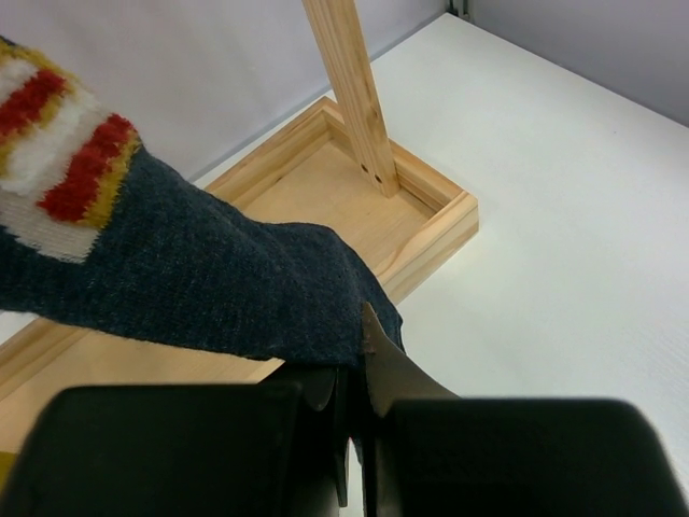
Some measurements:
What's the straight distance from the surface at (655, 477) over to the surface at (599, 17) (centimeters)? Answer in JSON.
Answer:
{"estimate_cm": 57.5}
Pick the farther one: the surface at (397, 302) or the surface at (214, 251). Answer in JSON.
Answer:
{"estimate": "surface at (397, 302)"}
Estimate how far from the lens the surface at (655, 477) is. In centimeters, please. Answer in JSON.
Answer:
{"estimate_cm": 3.0}
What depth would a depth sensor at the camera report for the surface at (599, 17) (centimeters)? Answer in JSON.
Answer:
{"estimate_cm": 46.1}
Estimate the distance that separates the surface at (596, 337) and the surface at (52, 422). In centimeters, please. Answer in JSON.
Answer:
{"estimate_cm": 37.2}
